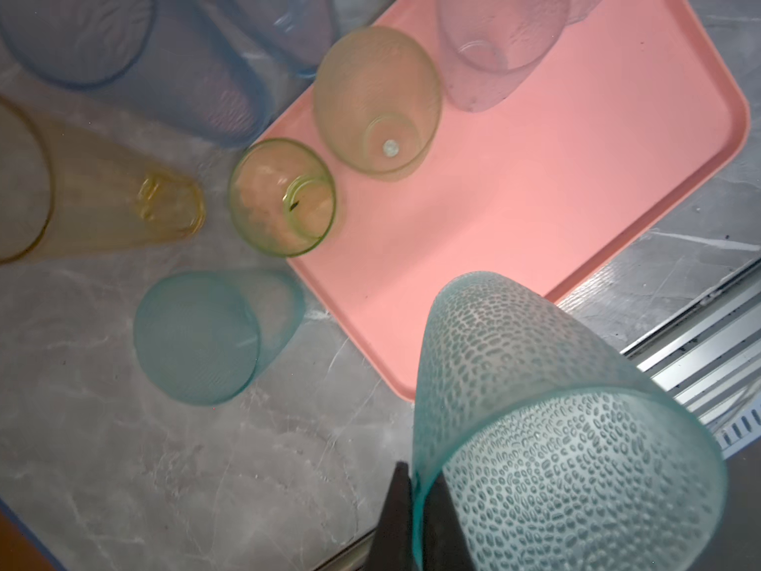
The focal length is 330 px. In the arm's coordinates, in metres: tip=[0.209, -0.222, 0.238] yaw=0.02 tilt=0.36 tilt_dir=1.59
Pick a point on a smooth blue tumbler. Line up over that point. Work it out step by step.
Smooth blue tumbler: pixel (144, 54)
Where the gripper would land: (420, 322)
Gap right in the picture ≈ -0.131 m
Gap up in the picture ≈ 0.151 m
Picture right, in the arm's axes = (cos(yaw), sin(yaw)) = (cos(0.02), sin(0.02)) = (1.000, 0.020)
Picture up, in the arm's axes = (-sin(yaw), cos(yaw)) = (-0.020, 1.000)
Move = gap right × picture right + gap up × picture up = -0.131 × (1.000, 0.020) + 0.151 × (-0.020, 1.000) = (-0.134, 0.148) m
New position = tip + move = (0.209, -0.222) + (-0.134, 0.148) = (0.075, -0.074) m
Length of the move = √((-0.134)² + 0.148²) = 0.200 m
Lined up to begin with (within 0.02 m)? 0.200 ≥ 0.02, so no
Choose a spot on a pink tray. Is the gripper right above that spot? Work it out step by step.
Pink tray: pixel (544, 180)
Where the gripper would land: (420, 322)
Gap right in the picture ≈ 0.111 m
Gap up in the picture ≈ 0.120 m
Picture right, in the arm's axes = (cos(yaw), sin(yaw)) = (cos(0.02), sin(0.02)) = (1.000, 0.020)
Picture up, in the arm's axes = (-sin(yaw), cos(yaw)) = (-0.020, 1.000)
Move = gap right × picture right + gap up × picture up = 0.111 × (1.000, 0.020) + 0.120 × (-0.020, 1.000) = (0.109, 0.122) m
New position = tip + move = (0.209, -0.222) + (0.109, 0.122) = (0.318, -0.100) m
Length of the move = √(0.109² + 0.122²) = 0.164 m
Lined up (within 0.02 m)? 0.164 ≥ 0.02, so no
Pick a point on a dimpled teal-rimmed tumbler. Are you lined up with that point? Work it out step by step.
Dimpled teal-rimmed tumbler: pixel (610, 470)
Where the gripper would land: (420, 322)
Gap right in the picture ≈ 0.065 m
Gap up in the picture ≈ -0.008 m
Picture right, in the arm's axes = (cos(yaw), sin(yaw)) = (cos(0.02), sin(0.02)) = (1.000, 0.020)
Picture up, in the arm's axes = (-sin(yaw), cos(yaw)) = (-0.020, 1.000)
Move = gap right × picture right + gap up × picture up = 0.065 × (1.000, 0.020) + (-0.008) × (-0.020, 1.000) = (0.065, -0.007) m
New position = tip + move = (0.209, -0.222) + (0.065, -0.007) = (0.274, -0.229) m
Length of the move = √(0.065² + (-0.007)²) = 0.065 m
Lined up (within 0.02 m)? 0.065 ≥ 0.02, so no
